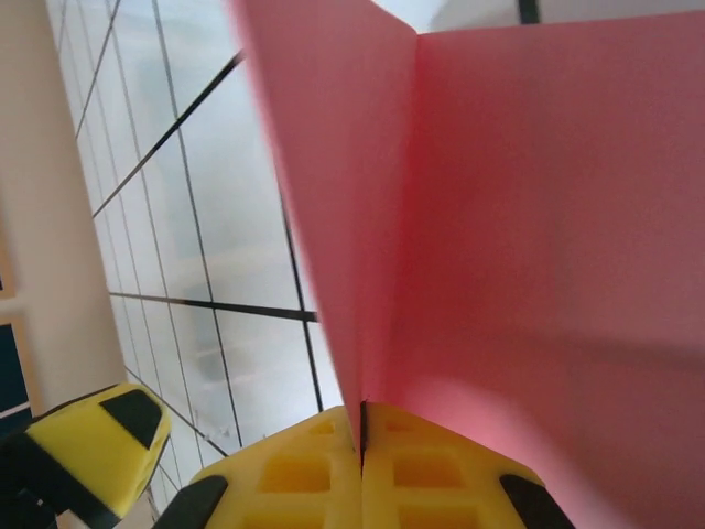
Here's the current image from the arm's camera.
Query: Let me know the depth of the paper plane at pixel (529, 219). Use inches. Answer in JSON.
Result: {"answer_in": 3.3}
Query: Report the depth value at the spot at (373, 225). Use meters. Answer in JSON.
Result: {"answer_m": 0.082}
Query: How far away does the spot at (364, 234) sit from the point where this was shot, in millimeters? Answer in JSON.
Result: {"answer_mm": 76}
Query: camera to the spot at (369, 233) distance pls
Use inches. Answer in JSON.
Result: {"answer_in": 3.1}
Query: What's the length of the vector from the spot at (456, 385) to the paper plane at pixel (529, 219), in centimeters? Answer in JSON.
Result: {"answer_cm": 4.5}
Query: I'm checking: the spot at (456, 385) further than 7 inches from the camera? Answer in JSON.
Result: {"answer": false}
